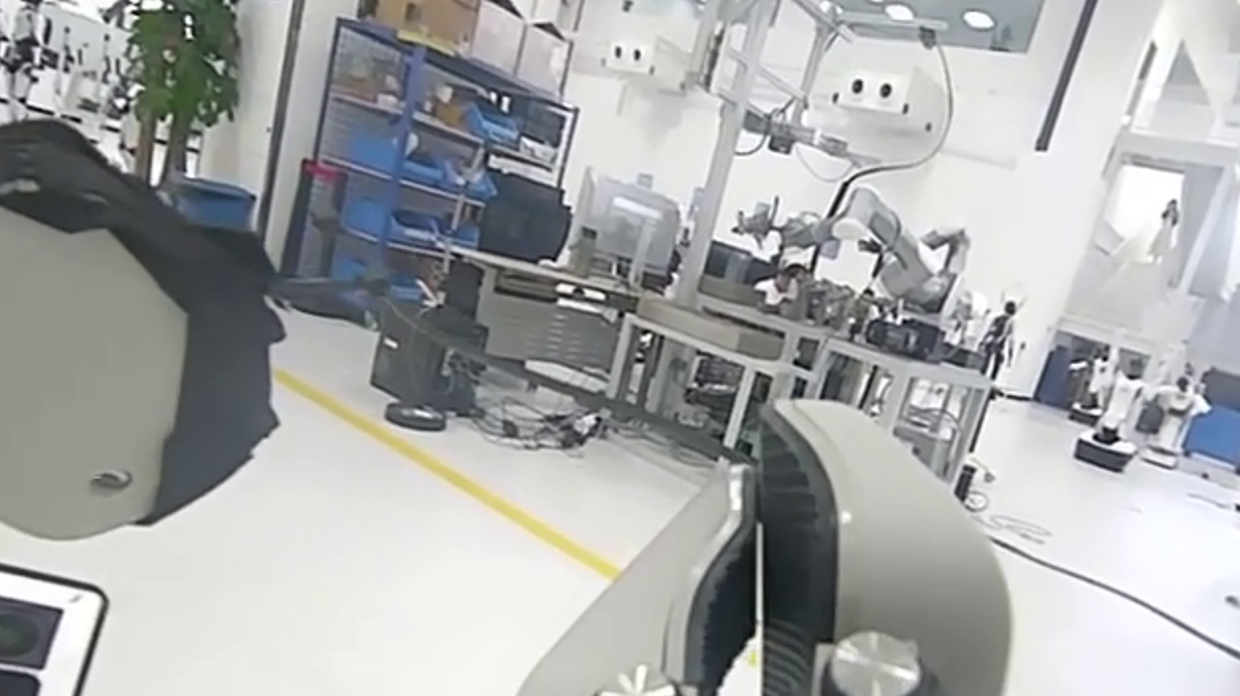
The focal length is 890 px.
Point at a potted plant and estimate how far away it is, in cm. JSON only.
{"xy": [178, 14], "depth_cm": 472.1}
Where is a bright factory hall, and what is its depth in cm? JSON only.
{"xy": [1235, 58], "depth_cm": 655.0}
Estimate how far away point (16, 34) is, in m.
5.390
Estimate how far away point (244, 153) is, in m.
4.856
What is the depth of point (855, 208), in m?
3.876
